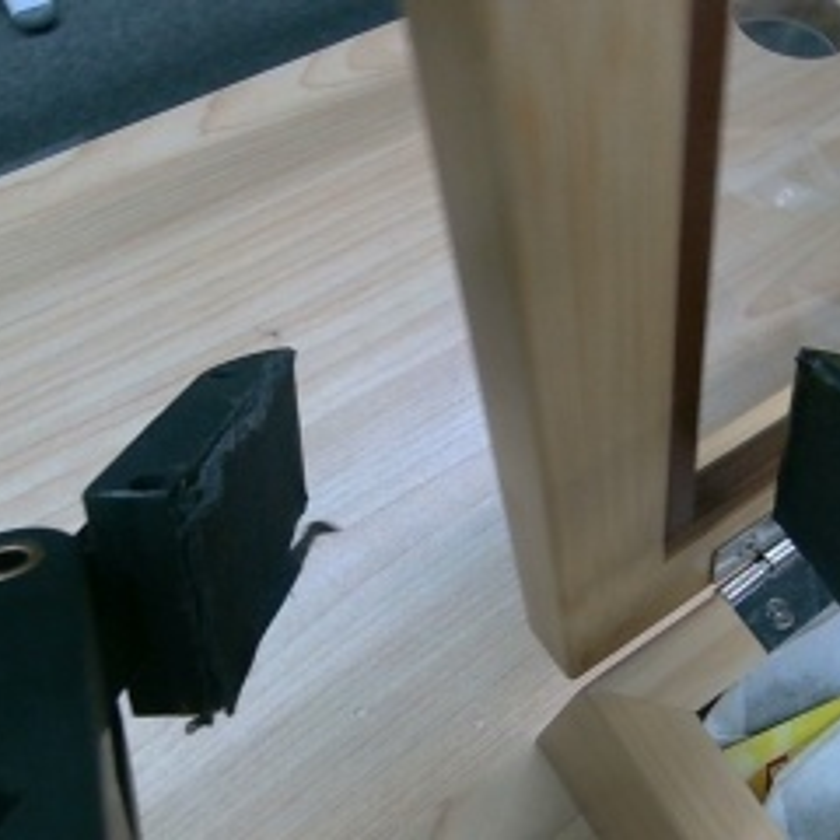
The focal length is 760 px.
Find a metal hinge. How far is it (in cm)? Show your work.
Pixel: (771, 586)
Endpoints: (734, 541), (802, 625)
Size in the image = √((802 - 734)² + (625 - 541)²) = 108 px
Actual size ≈ 1.8 cm
Depth = focal length × actual size / size in the image = 760 × 1.8 / 108 = 12.7 cm
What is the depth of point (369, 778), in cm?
17.3
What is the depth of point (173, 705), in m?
0.08
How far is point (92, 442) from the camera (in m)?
0.21
